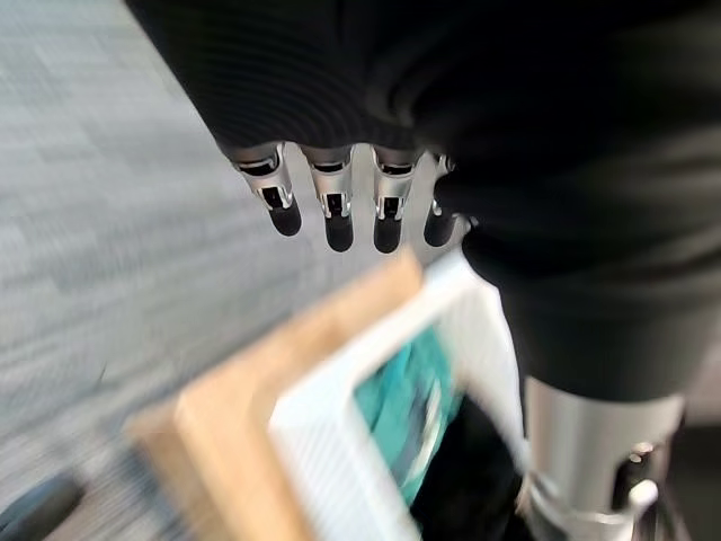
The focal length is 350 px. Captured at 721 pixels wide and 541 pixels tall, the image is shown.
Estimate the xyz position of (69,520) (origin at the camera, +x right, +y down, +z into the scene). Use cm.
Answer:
(-41.5, 31.9, 48.5)

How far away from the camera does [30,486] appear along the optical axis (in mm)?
471

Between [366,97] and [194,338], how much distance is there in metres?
0.688

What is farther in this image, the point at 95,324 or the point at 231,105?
the point at 95,324

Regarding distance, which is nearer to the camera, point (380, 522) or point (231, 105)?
point (231, 105)

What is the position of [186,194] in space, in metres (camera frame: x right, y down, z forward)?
(-0.373, -0.199, 0.727)

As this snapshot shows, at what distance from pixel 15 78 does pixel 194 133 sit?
28.9 cm

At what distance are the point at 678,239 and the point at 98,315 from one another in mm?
718

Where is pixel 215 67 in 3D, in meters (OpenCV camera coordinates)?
(-0.029, -0.043, 0.068)

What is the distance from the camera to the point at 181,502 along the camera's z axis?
0.575m

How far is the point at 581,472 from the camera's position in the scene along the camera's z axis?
7.6cm

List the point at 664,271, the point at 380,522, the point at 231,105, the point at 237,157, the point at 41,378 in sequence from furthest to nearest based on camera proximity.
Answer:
the point at 41,378
the point at 380,522
the point at 237,157
the point at 231,105
the point at 664,271

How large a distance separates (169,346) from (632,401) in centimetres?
70.2

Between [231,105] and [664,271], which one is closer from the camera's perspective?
[664,271]

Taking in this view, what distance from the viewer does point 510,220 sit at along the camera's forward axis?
0.199 ft

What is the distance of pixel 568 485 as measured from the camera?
8.0 cm

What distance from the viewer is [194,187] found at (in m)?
0.741

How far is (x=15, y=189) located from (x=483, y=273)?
30.40 inches

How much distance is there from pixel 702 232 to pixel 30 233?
769mm

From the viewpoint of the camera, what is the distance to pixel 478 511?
0.396 meters

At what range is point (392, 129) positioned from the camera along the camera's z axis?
0.263 feet

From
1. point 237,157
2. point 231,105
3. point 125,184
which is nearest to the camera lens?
point 231,105

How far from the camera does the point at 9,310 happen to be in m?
0.510
